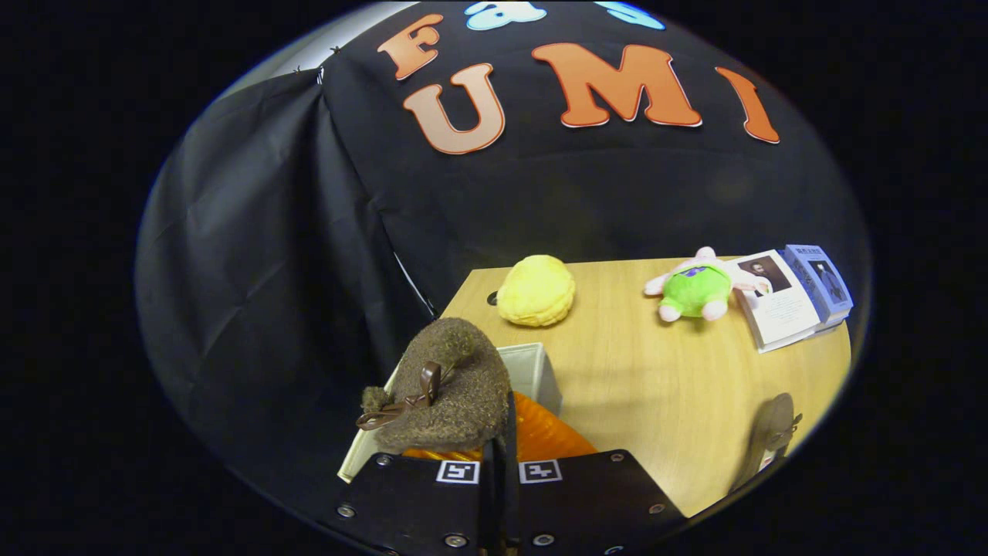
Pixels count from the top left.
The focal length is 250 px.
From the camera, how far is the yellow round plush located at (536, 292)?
roughly 45.2 cm
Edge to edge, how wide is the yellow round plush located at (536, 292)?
roughly 13.8 cm
